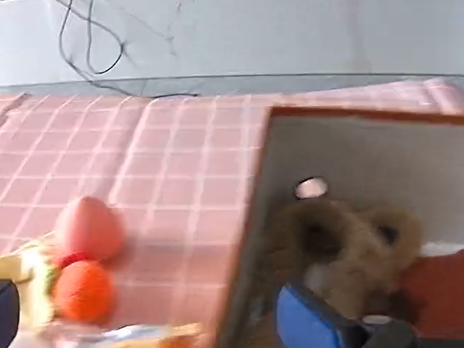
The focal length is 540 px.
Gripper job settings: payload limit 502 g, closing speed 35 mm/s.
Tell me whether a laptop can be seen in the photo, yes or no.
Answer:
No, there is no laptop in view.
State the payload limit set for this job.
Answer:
502 g
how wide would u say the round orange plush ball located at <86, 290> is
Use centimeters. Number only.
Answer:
4.3
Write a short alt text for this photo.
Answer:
A blurry view of a pink checked cloth with colourful items on the left and an open box holding a fuzzy tan object on the right.
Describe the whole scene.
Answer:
A pink checked cloth covers the surface in front of a pale wall, where a dark cable hangs down. An open box with a reddish-brown rim on the right holds a fuzzy tan object and something rust-red, while a pink rounded object, an orange ball-like object and some other items sit at the lower left. The picture is blurry, and dark and blue gripper parts show along the bottom edge.
